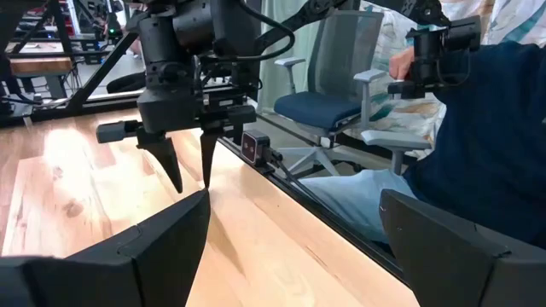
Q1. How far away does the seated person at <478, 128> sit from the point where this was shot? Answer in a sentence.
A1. Measured from the camera, the seated person at <478, 128> is 56.8 cm away.

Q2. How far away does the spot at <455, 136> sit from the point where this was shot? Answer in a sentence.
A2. Measured from the camera, the spot at <455, 136> is 62.5 cm away.

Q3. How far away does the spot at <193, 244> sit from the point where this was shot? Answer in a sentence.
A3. Measured from the camera, the spot at <193, 244> is 8.9 cm away.

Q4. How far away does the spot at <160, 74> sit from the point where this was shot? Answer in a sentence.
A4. Measured from the camera, the spot at <160, 74> is 29.6 cm away.

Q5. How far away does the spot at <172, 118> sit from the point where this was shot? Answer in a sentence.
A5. Measured from the camera, the spot at <172, 118> is 27.8 cm away.

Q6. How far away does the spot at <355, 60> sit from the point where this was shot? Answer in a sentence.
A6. Measured from the camera, the spot at <355, 60> is 199.6 cm away.

